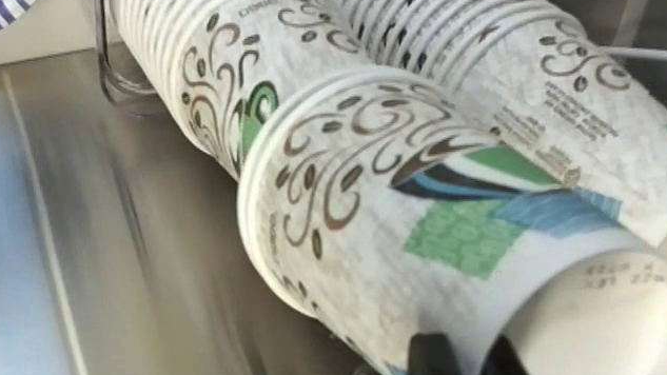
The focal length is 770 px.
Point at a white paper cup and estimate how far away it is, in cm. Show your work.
Location: (416, 236)
Opposite edges: (384, 374), (536, 168)
Apparent span = √((536 - 384)² + (374 - 168)²) = 256 px
Physical span ≈ 6.2 cm
Distance = focal length × physical span / apparent span = 770 × 6.2 / 256 = 18.6 cm
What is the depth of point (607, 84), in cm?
31.2
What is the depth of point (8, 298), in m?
0.35
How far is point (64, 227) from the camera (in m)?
0.38
